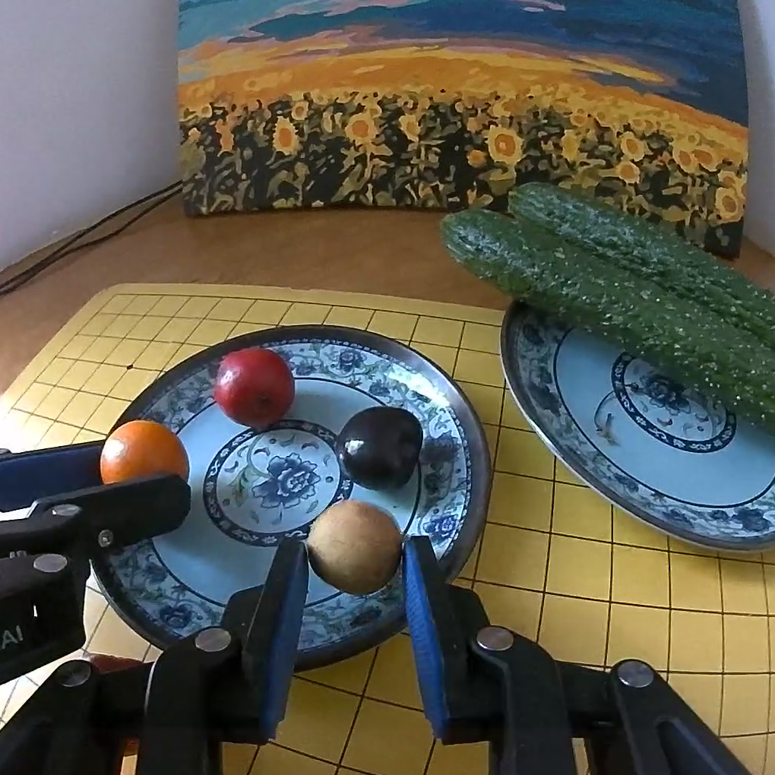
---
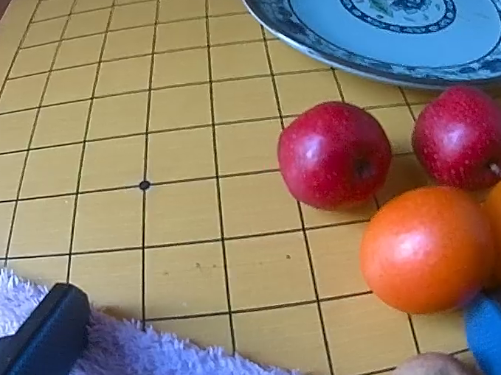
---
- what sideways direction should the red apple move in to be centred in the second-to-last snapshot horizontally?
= right
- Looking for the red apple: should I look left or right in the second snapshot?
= right
